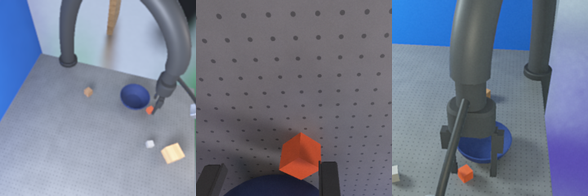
### Report the depth value at the cube near [300, 156].
132 mm

### Report the depth value at the surface at [383, 38].
94 mm

### Report the depth value at the surface at [225, 192].
224 mm

### Report the depth value at the surface at [245, 103].
133 mm

### Report the depth value at the surface at [355, 115].
131 mm

### Report the depth value at the surface at [208, 153].
176 mm

